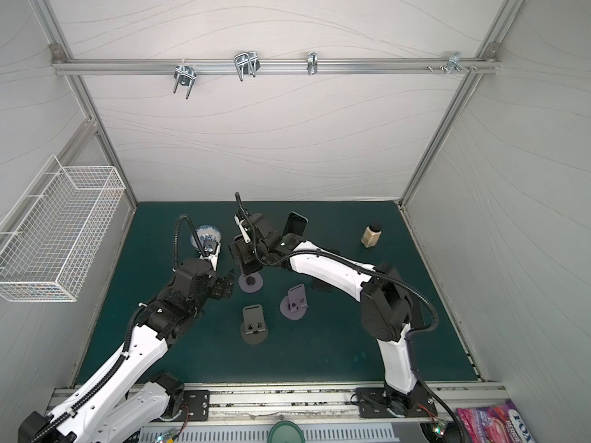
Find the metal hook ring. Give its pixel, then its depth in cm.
(311, 67), 79.8 cm
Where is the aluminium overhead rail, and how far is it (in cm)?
(264, 65), 80.2 cm
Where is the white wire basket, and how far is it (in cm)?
(44, 249), 69.4 cm
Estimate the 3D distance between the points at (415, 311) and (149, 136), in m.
1.08
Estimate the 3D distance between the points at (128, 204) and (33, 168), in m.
0.54
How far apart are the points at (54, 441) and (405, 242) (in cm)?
115.9
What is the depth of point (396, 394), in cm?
66.3
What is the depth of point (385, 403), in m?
0.75
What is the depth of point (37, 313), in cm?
72.2
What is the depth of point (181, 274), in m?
0.56
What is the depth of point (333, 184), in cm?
120.2
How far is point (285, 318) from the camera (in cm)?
91.6
